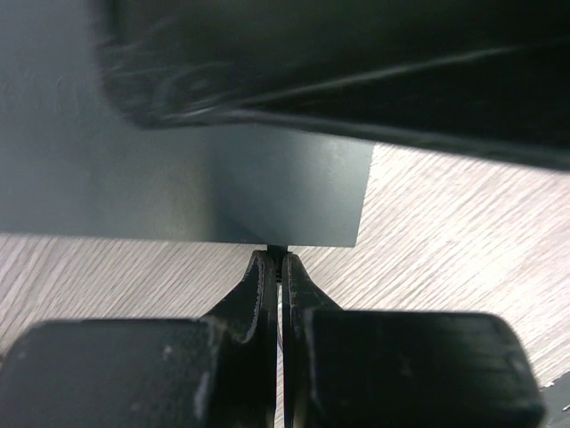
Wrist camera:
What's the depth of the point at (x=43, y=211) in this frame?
123 mm, roughly.
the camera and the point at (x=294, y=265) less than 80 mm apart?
No.
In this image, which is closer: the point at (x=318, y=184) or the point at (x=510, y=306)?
The point at (x=318, y=184) is in front.
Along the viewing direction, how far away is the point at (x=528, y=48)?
The camera is 39 mm from the point at (x=528, y=48).
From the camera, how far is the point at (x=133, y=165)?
About 116 mm from the camera.
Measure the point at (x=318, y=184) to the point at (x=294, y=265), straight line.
30 mm
